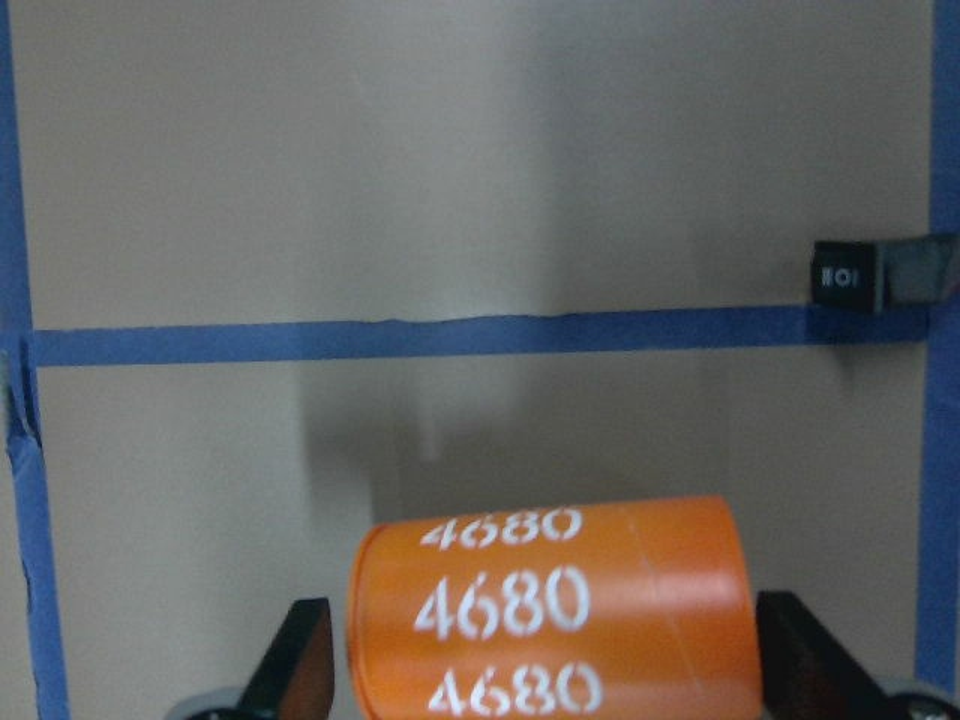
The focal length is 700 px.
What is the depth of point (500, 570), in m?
0.132
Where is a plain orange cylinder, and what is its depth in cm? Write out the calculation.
Pixel: (578, 611)
Opposite edges: (348, 609), (752, 609)
Size in the image = 752 − 348 = 404 px
Actual size ≈ 7.5 cm
Depth = focal length × actual size / size in the image = 700 × 7.5 / 404 = 13.0 cm
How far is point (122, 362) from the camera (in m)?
0.188
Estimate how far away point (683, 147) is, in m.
0.169
